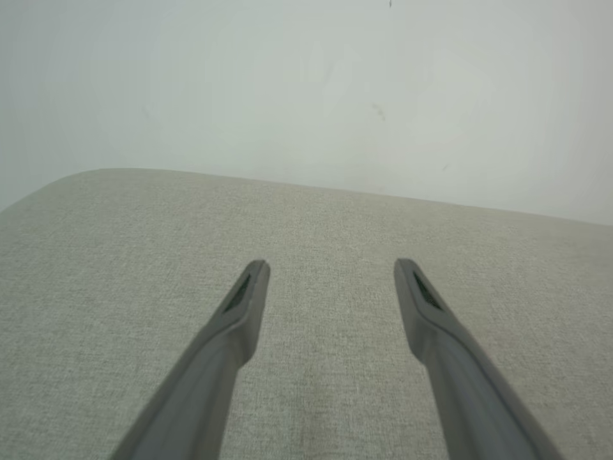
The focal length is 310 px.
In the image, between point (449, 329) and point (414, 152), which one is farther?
point (414, 152)

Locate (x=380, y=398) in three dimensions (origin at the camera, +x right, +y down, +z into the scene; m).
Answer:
(0.041, 0.094, 0.177)

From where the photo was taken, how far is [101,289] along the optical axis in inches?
8.88

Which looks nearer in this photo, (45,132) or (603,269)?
(603,269)

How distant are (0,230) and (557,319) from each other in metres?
0.485

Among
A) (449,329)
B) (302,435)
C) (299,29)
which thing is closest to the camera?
(449,329)

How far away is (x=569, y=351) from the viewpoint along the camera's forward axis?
8.50 inches

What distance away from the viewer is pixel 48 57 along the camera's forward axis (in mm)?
528

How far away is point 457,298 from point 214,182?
0.310 meters

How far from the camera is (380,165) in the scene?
0.626 metres

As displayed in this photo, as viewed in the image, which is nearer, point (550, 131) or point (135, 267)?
point (135, 267)

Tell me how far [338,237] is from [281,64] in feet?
1.214

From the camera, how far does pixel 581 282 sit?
0.919ft

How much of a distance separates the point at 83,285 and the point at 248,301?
20.5cm

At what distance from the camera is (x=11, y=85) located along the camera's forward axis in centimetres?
55.5

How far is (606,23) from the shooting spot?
1.579 feet

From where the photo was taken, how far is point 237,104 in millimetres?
564

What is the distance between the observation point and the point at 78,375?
0.176 m

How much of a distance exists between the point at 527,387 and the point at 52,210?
43.0cm

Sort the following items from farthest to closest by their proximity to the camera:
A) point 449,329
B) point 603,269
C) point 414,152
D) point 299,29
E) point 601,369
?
1. point 414,152
2. point 299,29
3. point 603,269
4. point 601,369
5. point 449,329

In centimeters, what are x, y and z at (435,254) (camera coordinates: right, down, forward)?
(12.4, 2.3, 29.7)

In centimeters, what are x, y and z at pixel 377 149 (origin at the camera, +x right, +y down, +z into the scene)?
(13.9, -15.8, 60.8)

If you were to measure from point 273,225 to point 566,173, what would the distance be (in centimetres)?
68.3
